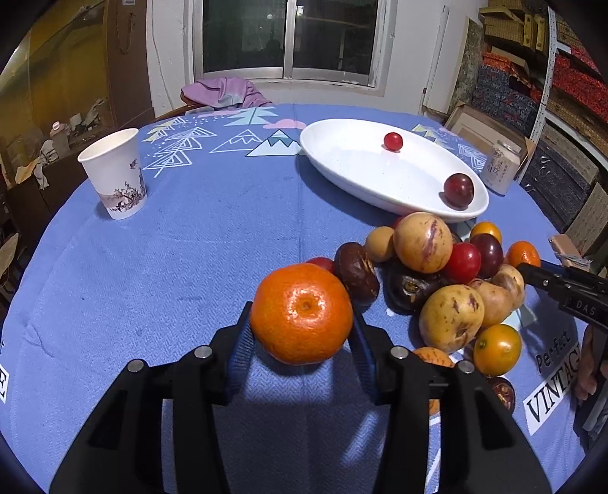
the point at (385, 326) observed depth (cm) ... 14
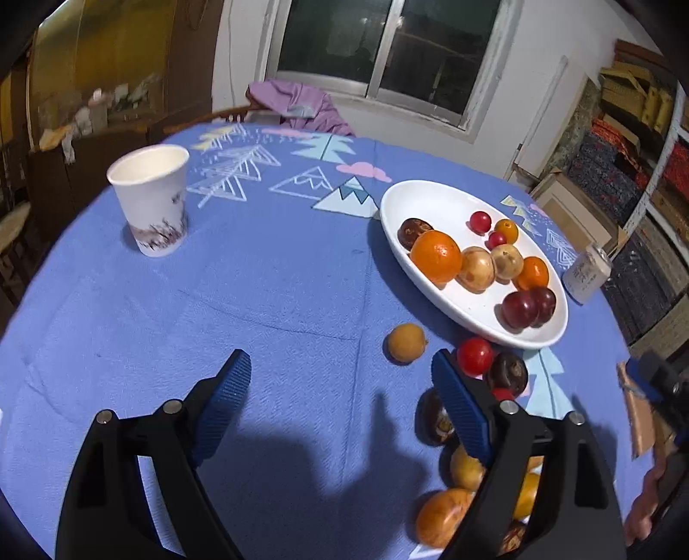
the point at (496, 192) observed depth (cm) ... 49
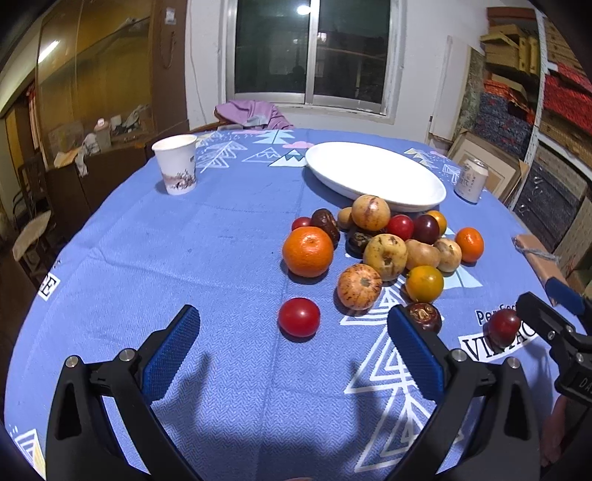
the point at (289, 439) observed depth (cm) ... 11
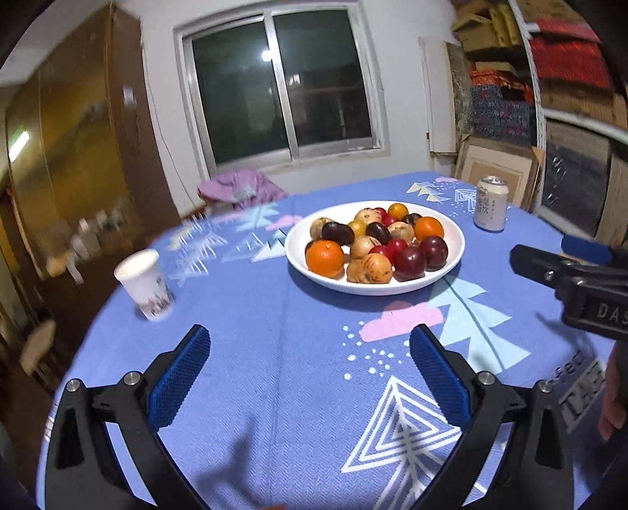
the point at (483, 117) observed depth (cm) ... 112
